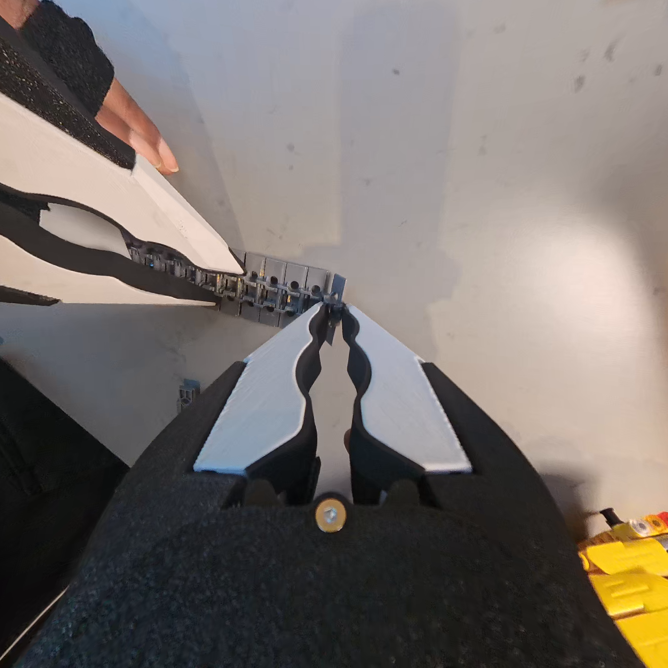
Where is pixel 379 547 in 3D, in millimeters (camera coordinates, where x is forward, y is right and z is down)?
(47, 8, 36)

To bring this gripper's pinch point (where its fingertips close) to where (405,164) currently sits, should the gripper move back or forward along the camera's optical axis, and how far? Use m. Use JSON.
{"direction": "back", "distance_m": 0.023}

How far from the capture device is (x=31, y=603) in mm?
214

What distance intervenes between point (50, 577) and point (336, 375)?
28.7cm

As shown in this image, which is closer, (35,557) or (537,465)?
(537,465)

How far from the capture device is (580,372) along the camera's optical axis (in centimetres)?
15.6

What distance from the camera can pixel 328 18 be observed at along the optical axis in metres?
0.114

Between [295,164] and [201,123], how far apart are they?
0.048 m

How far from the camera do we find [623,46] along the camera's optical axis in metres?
0.107

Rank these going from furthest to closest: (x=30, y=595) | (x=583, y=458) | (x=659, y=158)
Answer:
(x=30, y=595) > (x=583, y=458) > (x=659, y=158)

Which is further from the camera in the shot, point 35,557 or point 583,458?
point 35,557

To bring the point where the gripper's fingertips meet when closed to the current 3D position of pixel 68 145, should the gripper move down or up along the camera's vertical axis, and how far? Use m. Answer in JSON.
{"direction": "up", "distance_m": 0.042}

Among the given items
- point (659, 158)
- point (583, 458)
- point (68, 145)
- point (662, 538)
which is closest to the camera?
point (68, 145)

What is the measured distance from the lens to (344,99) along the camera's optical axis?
12.4cm

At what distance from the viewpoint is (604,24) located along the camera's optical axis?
10.5cm

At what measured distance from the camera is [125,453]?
22.5cm

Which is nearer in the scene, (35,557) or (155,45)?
(155,45)

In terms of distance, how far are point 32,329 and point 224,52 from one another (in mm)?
208

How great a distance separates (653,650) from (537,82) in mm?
236

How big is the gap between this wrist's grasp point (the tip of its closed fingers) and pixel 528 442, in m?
0.151

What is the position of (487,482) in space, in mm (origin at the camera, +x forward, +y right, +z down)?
(61, 33, 32)

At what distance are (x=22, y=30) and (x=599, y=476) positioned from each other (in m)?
0.332

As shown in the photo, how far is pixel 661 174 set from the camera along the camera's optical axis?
0.120 meters

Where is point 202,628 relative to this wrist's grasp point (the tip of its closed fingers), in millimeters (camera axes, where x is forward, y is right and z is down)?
(-113, -18, 56)

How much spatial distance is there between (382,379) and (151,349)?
16.7 cm

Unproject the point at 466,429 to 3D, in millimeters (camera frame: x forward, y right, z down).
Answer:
(72, 34, 25)

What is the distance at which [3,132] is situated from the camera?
7.6cm
